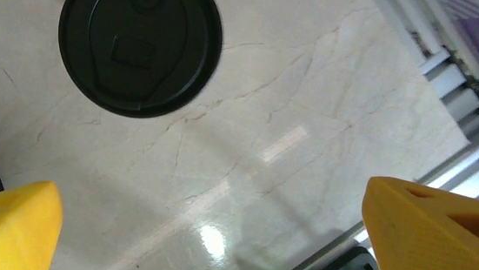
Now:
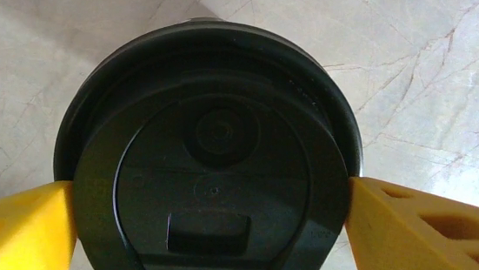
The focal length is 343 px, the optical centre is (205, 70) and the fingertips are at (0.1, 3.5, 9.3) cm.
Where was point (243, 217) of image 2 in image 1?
[151, 46]
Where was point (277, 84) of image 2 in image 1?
out of view
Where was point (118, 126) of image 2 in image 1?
out of view
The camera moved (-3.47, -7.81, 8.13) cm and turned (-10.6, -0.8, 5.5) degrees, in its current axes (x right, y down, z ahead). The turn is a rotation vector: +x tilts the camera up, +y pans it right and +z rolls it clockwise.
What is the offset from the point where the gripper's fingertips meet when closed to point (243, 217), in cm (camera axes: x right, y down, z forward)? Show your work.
In image 1: (151, 46)
Lens distortion: small
Corrected for the turn = (151, 46) rotated by (10.6, 0.8, -5.5) degrees = (149, -14)
Parallax in y = -14 − 217 = -231 px
Pixels from centre = -14 − 70 = -84 px
Depth = (focal length × move down − pixels from centre × move ahead) ÷ parallax = (343 × (-7.81) − (-84) × 8.13) ÷ (-231) = (-2678.83 − (-682.92)) ÷ (-231) = -1995.91 ÷ (-231) = 8.6 cm
Right of the camera = (x − centre x) × depth ÷ focal length = (243 − 205) × 8.6 ÷ 343 = 1.0 cm
Down from the camera = (y − centre y) × depth ÷ focal length = (217 − 70) × 8.6 ÷ 343 = 3.7 cm
Offset = (right, down, depth) − fingertips = (1.0, 3.7, 8.6) − (0.1, 3.5, 9.3) = (0.9, 0.2, -0.7) cm
Is that point where the fingertips would close? yes
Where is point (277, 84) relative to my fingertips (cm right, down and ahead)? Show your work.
In image 1: out of view, so can't triangulate
Estimated depth ≈ 8.2 cm
Right of the camera = (x − centre x) × depth ÷ focal length = (277 − 205) × 8.2 ÷ 343 = 1.7 cm
Down from the camera = (y − centre y) × depth ÷ focal length = (84 − 70) × 8.2 ÷ 343 = 0.3 cm
Offset = (right, down, depth) − fingertips = (1.7, 0.3, 8.2) − (0.1, 3.5, 9.3) = (1.6, -3.2, -1.1) cm
Is that point where the fingertips would close? no
